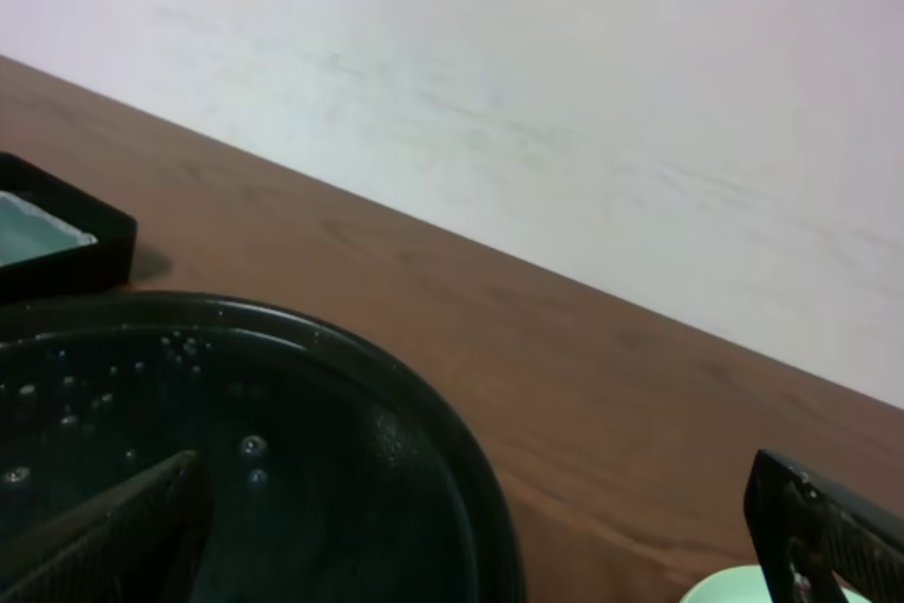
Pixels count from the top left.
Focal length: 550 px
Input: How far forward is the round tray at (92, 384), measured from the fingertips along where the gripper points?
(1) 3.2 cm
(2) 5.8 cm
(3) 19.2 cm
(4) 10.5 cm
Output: (3) 19.2 cm
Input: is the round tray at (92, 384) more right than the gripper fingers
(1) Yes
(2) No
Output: (2) No
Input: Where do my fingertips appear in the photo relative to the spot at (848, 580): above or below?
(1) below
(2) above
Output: (2) above
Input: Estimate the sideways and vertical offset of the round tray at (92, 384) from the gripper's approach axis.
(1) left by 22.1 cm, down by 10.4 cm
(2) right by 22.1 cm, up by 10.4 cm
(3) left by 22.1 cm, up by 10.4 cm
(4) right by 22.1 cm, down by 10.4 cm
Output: (1) left by 22.1 cm, down by 10.4 cm
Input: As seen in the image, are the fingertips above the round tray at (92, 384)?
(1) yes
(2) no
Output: (2) no
